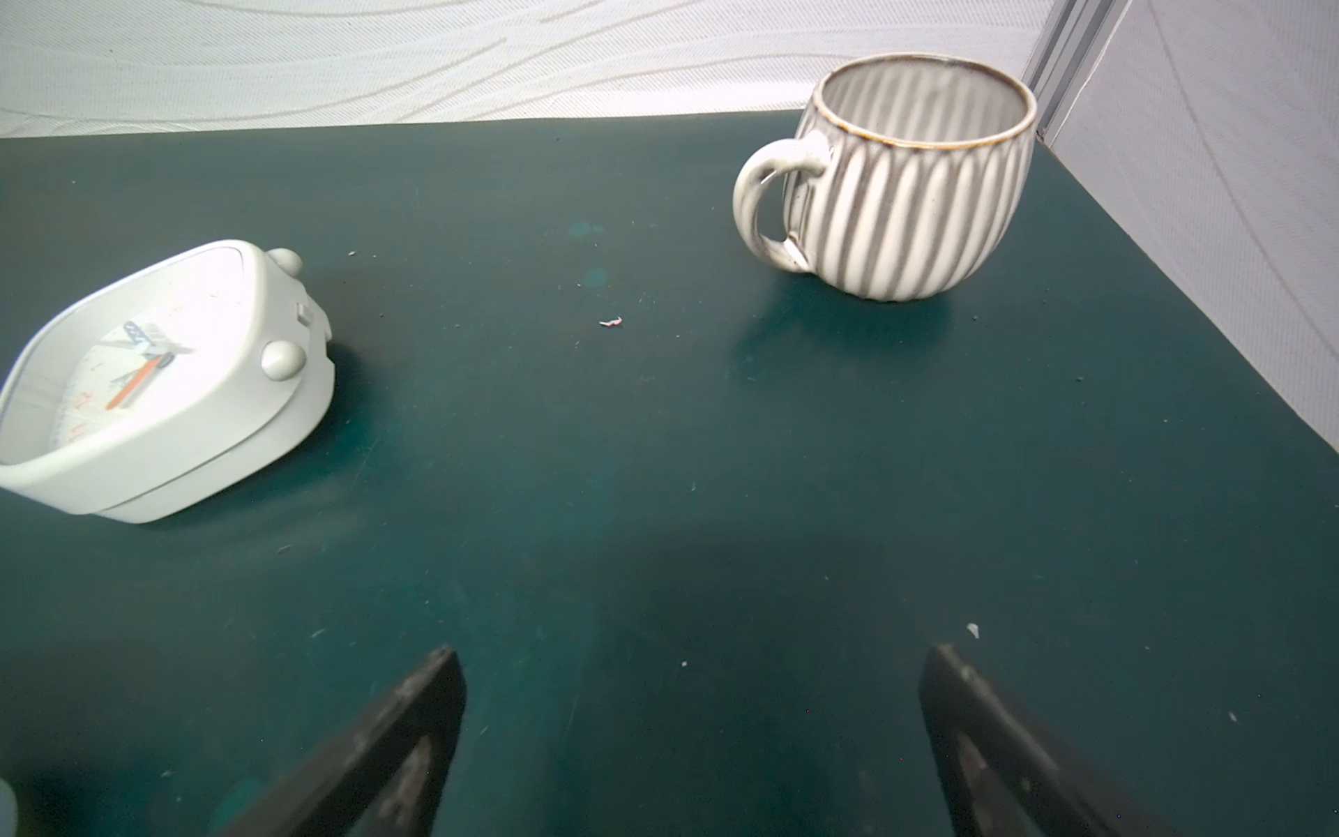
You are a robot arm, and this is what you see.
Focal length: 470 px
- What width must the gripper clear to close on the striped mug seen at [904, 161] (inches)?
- About 3.9 inches.
